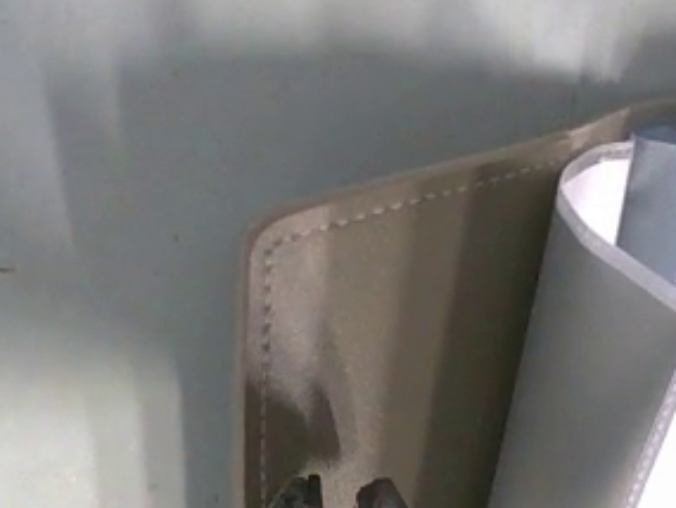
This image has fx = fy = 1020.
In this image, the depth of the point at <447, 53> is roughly 5.9 inches.
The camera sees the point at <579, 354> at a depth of 6.3 inches.
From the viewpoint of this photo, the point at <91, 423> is 5.6 inches away.
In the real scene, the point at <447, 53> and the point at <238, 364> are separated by 2.1 inches, point to point.
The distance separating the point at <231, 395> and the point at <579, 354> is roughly 2.2 inches.
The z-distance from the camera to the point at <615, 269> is 6.0 inches.
